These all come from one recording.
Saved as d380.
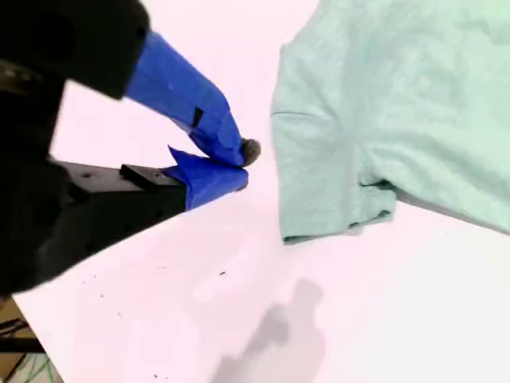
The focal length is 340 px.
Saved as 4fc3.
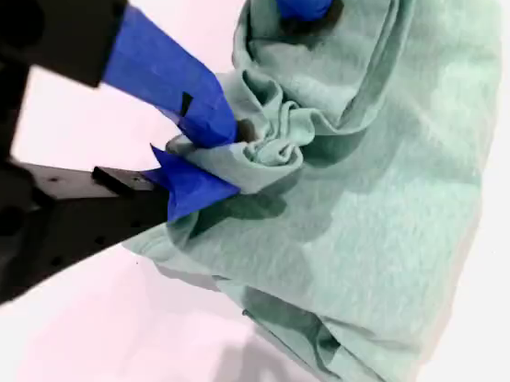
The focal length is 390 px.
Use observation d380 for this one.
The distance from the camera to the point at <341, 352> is sixteen centimetres.
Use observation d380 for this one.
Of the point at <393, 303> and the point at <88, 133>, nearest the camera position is the point at <393, 303>.
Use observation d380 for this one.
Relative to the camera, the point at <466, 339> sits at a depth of fourteen centimetres.
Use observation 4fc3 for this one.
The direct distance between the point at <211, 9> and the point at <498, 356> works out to twenty-two centimetres.
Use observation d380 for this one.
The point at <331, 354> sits seventeen centimetres from the camera.
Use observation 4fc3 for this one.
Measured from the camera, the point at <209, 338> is nineteen centimetres away.
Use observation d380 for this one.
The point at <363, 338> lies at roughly sixteen centimetres from the camera.
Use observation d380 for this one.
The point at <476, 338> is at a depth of fourteen centimetres.
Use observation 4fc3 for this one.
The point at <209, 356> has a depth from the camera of nineteen centimetres.
